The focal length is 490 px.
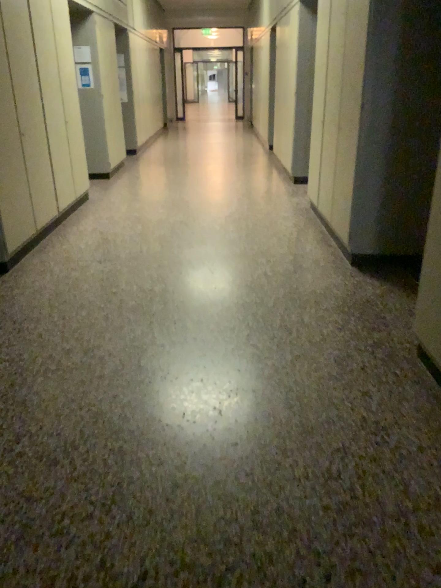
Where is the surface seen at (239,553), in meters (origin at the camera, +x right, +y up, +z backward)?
(0.06, -0.82, -1.53)

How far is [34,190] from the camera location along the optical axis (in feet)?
13.8

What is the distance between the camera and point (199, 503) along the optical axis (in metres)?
1.71

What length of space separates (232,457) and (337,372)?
0.80 m

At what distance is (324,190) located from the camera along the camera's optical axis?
14.7 ft

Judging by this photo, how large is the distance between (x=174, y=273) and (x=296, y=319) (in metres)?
1.12

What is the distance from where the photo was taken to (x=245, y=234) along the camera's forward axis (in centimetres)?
461

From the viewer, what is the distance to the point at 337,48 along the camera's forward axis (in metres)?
3.89

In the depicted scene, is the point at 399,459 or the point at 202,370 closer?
the point at 399,459

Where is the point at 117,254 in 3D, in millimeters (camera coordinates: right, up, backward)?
(-858, 273, -4125)

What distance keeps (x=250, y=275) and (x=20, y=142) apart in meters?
2.10

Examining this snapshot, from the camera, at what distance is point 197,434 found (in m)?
2.05

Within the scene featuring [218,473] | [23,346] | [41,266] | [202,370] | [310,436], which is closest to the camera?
[218,473]

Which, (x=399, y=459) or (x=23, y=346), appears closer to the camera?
(x=399, y=459)

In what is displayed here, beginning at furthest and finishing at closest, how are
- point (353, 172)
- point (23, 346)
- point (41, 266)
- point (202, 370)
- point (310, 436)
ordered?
point (41, 266), point (353, 172), point (23, 346), point (202, 370), point (310, 436)

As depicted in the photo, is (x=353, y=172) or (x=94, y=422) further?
(x=353, y=172)

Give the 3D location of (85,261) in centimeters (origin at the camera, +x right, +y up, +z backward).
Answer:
(-109, 21, -398)

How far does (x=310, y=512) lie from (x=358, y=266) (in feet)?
7.84

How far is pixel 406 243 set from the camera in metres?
3.71

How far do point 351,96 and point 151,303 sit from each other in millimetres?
2062

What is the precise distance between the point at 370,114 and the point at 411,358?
68.7 inches

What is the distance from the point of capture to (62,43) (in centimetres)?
497

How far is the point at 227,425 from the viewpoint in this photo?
2.10m
